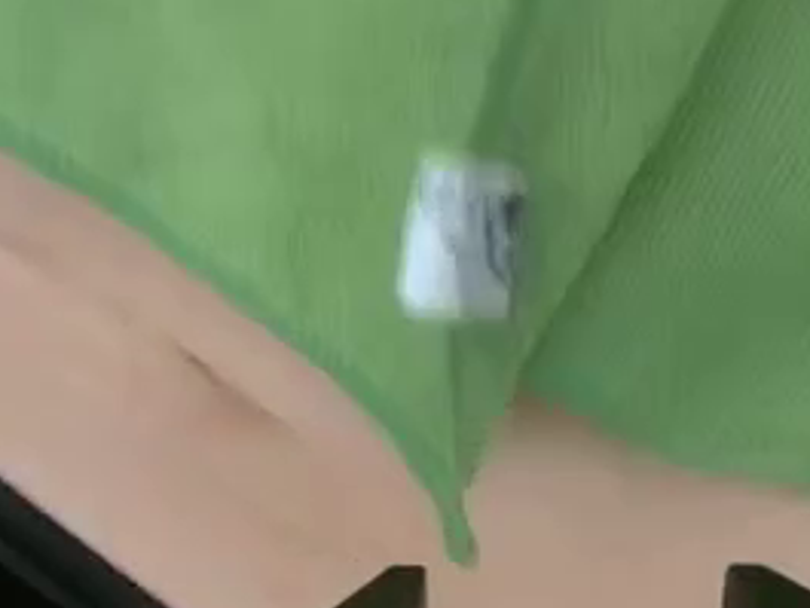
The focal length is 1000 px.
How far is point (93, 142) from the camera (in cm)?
19.3
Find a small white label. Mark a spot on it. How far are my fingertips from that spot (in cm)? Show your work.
Where the fingertips would meet: pixel (597, 601), depth ≈ 10.9 cm
Small white label: pixel (463, 239), depth ≈ 16.8 cm
Forward = object depth − fingertip depth = 16.8 − 10.9 = 5.9 cm
Right of the fingertips ≈ -1.7 cm
Down from the fingertips ≈ -5.1 cm
Total distance = √(forward² + right² + down²) = √(5.9² + (-1.7)² + (-5.1)²) = 8.0 cm
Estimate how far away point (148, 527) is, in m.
0.214
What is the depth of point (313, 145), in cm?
17.7
